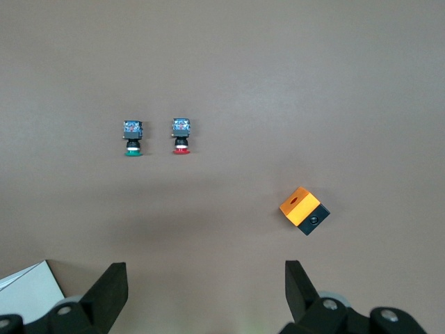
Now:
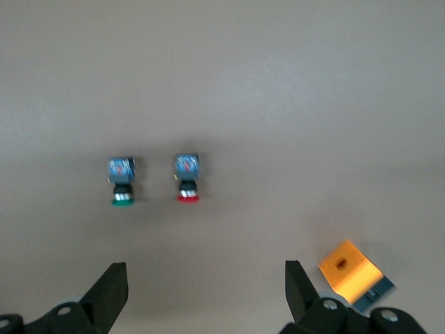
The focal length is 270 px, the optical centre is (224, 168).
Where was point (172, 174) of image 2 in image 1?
[170, 133]
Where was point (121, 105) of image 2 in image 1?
[134, 82]
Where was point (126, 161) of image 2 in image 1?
[137, 123]
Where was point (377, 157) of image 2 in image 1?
[320, 123]
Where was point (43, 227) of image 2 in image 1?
[70, 175]
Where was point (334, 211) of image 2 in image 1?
[290, 164]
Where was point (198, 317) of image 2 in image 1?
[187, 249]
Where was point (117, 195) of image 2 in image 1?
[128, 149]
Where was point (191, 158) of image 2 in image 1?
[185, 122]
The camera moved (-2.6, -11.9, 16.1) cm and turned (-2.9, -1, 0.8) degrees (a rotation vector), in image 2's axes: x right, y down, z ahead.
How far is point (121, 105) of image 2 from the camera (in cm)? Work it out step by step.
In image 1: (134, 82)
Lens distortion: small
Corrected for the turn = (134, 82) rotated by (2.9, 1, -0.8) degrees = (136, 68)
Parallax in y = 68 - 105 = -37 px
Pixels from centre = 68 - 168 = -100 px
Depth = (focal length * move down - pixels from centre * move ahead) / parallax = (270 * (-11.9) - (-100) * 16.1) / (-37) = (-3213 - (-1610)) / (-37) = -1603 / (-37) = 43.3 cm
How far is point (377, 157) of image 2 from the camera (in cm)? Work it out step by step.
In image 1: (320, 123)
Lens distortion: small
Corrected for the turn = (320, 123) rotated by (2.9, 1, -0.8) degrees = (326, 107)
Parallax in x = 326 - 377 = -51 px
Pixels from centre = 326 - 224 = 102 px
Depth = (focal length * move right - pixels from centre * move ahead) / parallax = (270 * (-2.6) - 102 * 16.1) / (-51) = (-702 - 1642.2) / (-51) = -2344.2 / (-51) = 46.0 cm
